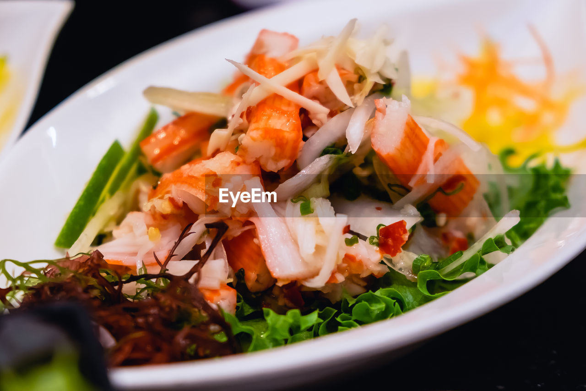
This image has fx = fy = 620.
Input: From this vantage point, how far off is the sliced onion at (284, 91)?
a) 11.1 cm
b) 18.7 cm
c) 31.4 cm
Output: b)
